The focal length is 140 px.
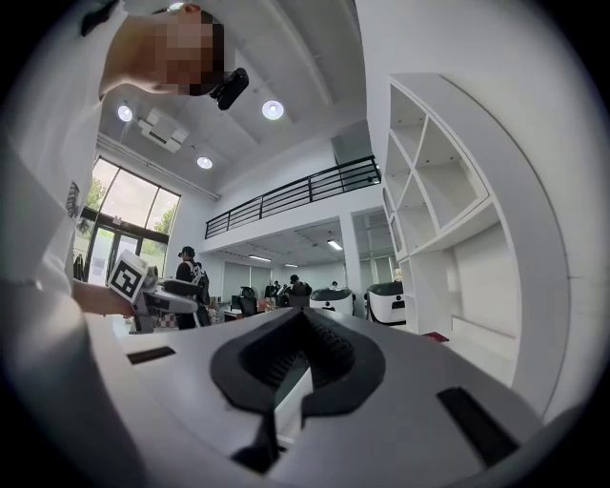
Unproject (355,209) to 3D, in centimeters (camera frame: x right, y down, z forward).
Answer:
(90.9, -53.2, 246.5)

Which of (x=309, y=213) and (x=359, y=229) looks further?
(x=359, y=229)

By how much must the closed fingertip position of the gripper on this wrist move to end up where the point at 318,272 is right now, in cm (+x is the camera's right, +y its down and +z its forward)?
(68.1, 148.2, 641.3)

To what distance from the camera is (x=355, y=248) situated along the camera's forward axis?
2.290m

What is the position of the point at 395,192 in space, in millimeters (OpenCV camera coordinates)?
(647, -334, 900)

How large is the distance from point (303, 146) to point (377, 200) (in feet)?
9.288

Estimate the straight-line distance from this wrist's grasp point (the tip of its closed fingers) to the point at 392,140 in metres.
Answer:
0.999

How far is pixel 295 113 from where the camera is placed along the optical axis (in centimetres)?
361.4

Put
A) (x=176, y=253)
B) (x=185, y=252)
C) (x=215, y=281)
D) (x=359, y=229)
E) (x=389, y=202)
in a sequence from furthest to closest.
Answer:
(x=215, y=281), (x=176, y=253), (x=359, y=229), (x=185, y=252), (x=389, y=202)

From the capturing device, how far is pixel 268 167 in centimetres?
427.8

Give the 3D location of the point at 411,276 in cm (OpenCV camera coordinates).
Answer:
(81.5, 29.0, 93.0)

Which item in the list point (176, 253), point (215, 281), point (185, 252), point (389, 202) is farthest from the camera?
point (215, 281)

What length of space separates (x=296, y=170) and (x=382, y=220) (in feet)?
8.457

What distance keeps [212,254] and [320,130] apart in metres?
5.794

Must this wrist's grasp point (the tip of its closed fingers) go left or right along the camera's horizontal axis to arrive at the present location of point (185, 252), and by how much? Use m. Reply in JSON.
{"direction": "left", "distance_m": 1.831}

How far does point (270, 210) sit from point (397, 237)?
3169 mm

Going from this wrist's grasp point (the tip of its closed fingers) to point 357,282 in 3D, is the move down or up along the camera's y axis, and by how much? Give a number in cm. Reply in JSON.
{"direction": "down", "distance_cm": 63.2}

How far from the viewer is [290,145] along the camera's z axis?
12.762ft

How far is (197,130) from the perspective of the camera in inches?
134.26

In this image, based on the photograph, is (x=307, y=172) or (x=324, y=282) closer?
(x=307, y=172)

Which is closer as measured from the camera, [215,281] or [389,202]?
[389,202]

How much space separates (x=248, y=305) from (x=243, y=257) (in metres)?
4.514

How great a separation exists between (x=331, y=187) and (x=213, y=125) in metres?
4.278

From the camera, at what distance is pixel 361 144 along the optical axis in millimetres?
3921

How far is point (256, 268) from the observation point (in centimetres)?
665.3

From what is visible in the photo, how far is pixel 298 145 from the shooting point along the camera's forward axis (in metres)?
3.788

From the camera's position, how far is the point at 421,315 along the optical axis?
64.5 centimetres
